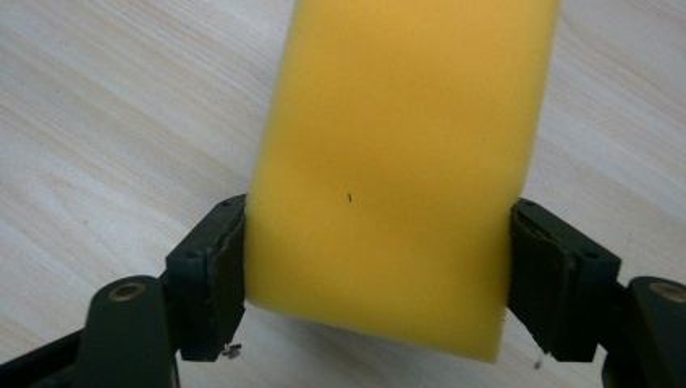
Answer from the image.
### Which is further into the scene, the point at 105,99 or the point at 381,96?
point at 105,99

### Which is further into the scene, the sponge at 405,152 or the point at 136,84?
point at 136,84

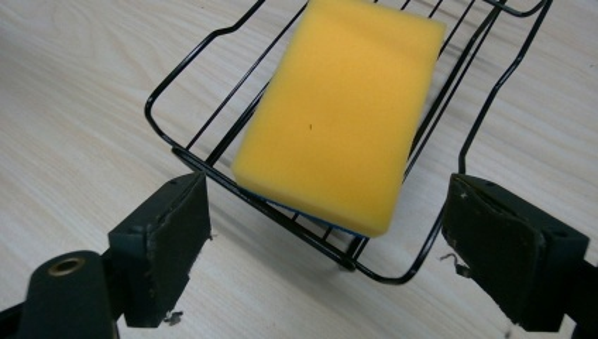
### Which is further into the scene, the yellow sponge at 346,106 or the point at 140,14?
point at 140,14

